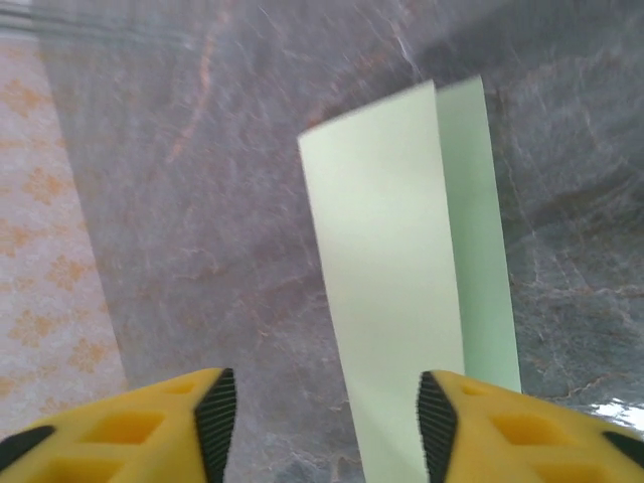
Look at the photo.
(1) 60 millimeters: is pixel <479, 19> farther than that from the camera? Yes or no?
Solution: Yes
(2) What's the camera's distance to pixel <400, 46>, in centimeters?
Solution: 15.4 centimeters
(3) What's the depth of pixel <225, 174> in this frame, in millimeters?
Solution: 269 millimeters
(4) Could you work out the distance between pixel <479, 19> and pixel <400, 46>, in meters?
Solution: 0.032 meters
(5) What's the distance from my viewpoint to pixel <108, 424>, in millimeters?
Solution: 68 millimeters
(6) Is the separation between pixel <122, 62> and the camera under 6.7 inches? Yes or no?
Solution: No
